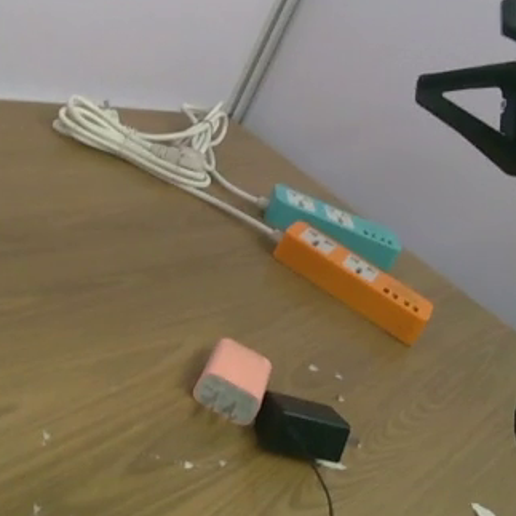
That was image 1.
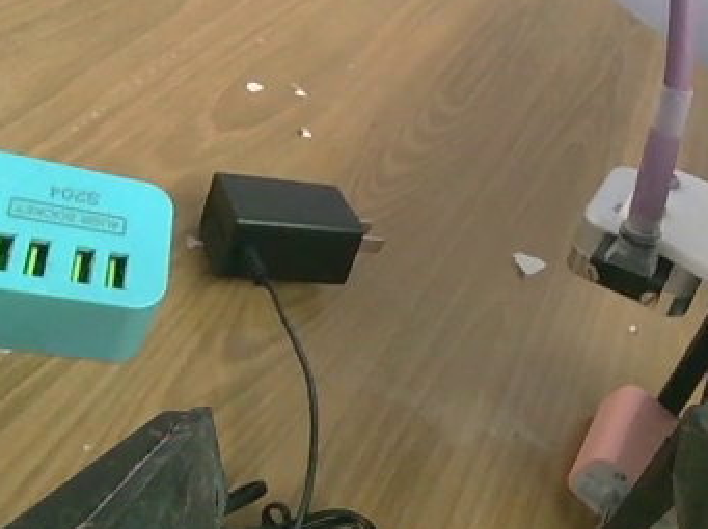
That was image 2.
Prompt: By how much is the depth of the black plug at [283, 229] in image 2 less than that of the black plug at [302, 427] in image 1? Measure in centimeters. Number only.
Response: 10.3

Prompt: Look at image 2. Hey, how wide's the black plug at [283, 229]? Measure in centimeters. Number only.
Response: 3.5

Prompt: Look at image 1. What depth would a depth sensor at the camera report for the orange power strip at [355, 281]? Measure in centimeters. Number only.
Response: 59.8

